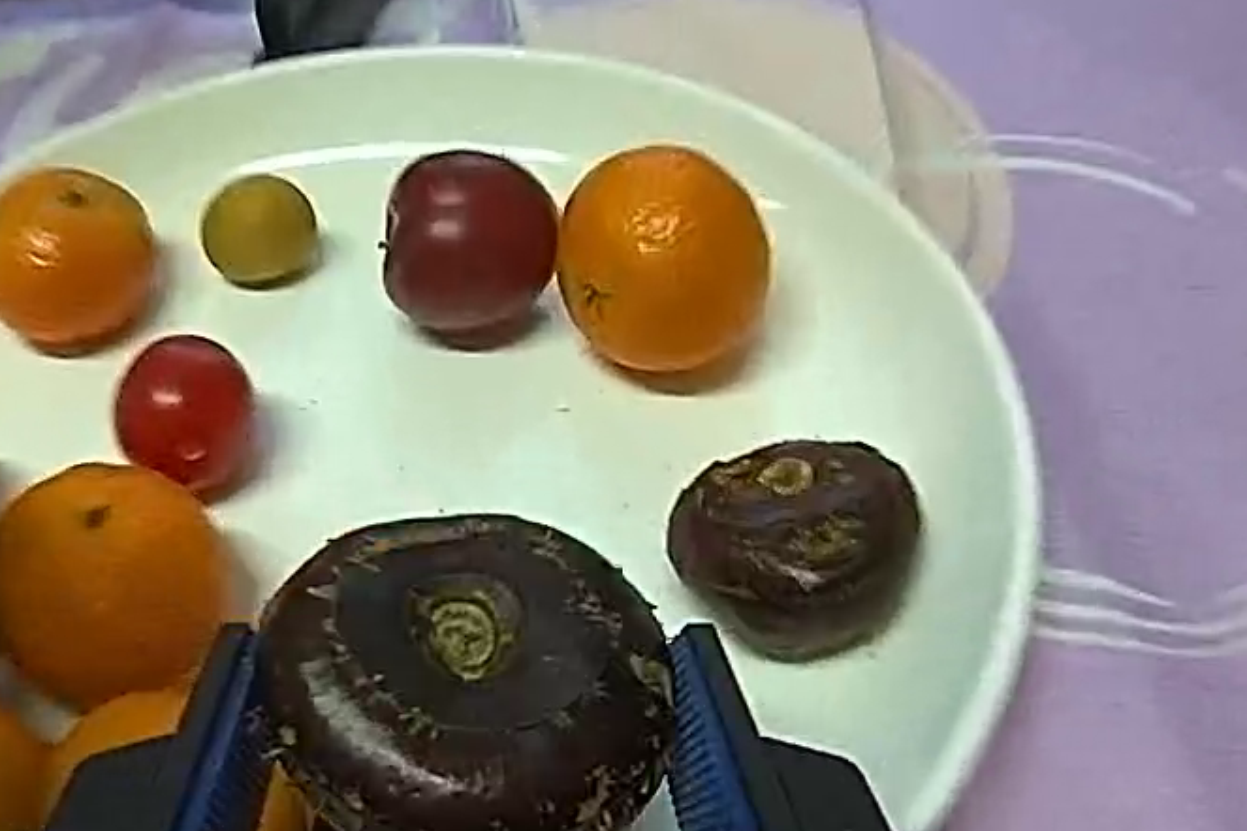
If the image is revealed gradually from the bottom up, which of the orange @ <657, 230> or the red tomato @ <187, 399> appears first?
the red tomato
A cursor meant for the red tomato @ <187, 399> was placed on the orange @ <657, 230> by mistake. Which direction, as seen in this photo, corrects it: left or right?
left
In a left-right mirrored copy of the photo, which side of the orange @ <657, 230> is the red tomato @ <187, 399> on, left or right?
right
